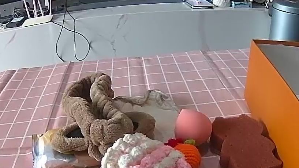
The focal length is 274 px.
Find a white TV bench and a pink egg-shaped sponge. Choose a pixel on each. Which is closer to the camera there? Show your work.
White TV bench: pixel (136, 25), depth: about 156.6 cm
Pink egg-shaped sponge: pixel (193, 125), depth: about 36.9 cm
Comparison: 36.9 < 156.6
Closer to the camera: pink egg-shaped sponge
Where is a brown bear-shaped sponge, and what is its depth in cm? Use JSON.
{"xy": [246, 147], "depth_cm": 35.2}
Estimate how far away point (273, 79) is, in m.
0.356
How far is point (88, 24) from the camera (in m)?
1.503
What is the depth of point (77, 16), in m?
1.518
